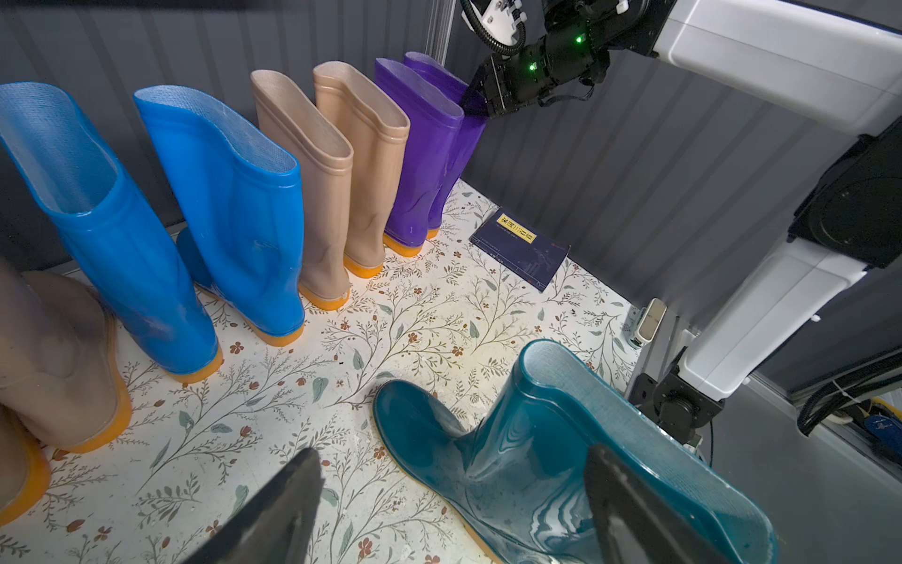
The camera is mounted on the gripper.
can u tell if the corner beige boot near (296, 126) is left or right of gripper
From what I can see, left.
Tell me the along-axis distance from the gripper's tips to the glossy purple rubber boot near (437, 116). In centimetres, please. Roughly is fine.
Approx. 40 centimetres.
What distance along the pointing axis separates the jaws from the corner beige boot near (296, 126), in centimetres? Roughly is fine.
Roughly 28 centimetres.
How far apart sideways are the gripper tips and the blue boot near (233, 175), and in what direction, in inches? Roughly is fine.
Best guess: 8 inches to the left.
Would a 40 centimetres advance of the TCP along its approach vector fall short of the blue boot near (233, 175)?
No.
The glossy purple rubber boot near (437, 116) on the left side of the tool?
Yes.
